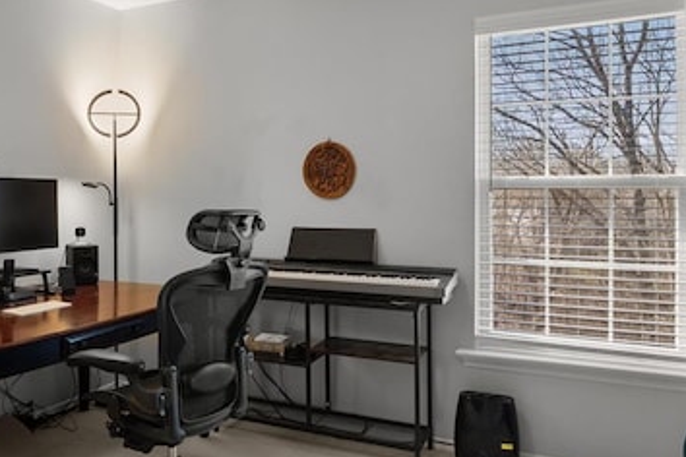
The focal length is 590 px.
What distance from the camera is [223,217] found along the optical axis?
2.15 meters

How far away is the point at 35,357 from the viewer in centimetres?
208

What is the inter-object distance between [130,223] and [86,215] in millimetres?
321

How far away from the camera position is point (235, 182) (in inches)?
143

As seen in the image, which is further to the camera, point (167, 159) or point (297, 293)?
point (167, 159)

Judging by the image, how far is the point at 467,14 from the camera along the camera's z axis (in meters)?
3.09

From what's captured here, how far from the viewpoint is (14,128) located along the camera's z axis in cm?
316

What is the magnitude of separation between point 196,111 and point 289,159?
29.7 inches

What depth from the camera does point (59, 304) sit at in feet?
8.68

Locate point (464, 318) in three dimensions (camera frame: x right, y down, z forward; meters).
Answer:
(0.61, 0.46, 3.15)

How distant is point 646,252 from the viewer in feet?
9.51

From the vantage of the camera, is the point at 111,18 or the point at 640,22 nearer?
the point at 640,22

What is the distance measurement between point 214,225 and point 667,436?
226 centimetres

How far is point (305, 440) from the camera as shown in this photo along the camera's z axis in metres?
3.19

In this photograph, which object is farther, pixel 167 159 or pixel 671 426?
pixel 167 159

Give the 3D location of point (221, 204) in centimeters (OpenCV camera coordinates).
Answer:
(-78, -16, 367)

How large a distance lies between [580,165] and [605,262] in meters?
0.48

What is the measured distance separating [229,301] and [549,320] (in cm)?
170

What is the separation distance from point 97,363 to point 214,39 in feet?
7.71

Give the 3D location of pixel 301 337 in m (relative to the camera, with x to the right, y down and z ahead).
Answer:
(-0.26, 0.64, 3.45)

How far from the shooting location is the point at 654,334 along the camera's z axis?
291cm
